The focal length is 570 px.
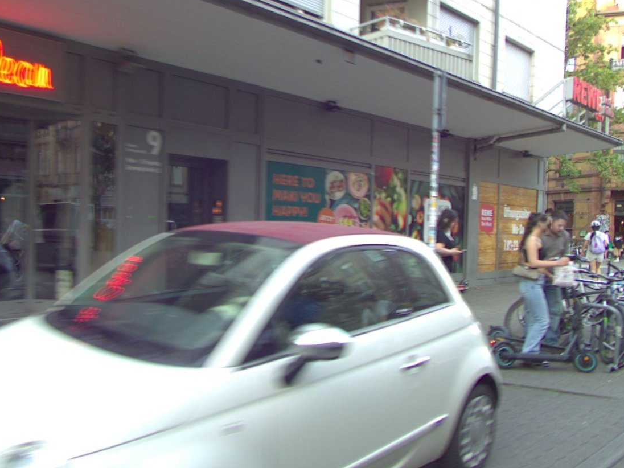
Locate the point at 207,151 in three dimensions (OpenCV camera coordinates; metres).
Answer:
(-1.52, -1.14, 8.06)

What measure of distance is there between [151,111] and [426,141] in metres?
6.74

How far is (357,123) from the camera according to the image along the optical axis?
1066cm

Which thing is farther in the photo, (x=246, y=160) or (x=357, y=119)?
(x=357, y=119)

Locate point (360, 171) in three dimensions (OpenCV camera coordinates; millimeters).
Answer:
(866, -1120, 10719)

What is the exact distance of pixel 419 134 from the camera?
1217 centimetres

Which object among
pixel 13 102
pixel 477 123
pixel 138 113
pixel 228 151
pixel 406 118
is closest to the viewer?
pixel 13 102

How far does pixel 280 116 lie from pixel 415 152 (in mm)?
3849

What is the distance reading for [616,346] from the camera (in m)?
7.11

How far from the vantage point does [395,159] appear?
11.5m

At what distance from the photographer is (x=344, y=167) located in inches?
409

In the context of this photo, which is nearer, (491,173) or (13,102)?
(13,102)

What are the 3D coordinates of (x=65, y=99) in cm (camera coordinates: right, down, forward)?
(-296, -156, 648)

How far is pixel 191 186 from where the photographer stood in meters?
9.38

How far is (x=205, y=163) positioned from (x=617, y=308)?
227 inches

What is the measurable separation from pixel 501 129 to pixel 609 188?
3089 centimetres

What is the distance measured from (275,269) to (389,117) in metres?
9.33

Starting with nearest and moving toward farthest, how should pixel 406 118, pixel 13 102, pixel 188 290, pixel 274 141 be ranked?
pixel 188 290, pixel 13 102, pixel 274 141, pixel 406 118

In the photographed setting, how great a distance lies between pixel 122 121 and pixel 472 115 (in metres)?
7.45

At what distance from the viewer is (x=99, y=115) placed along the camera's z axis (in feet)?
22.3

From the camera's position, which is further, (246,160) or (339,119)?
(339,119)

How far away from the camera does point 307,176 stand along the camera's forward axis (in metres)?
9.67

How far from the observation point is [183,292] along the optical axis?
3571 mm
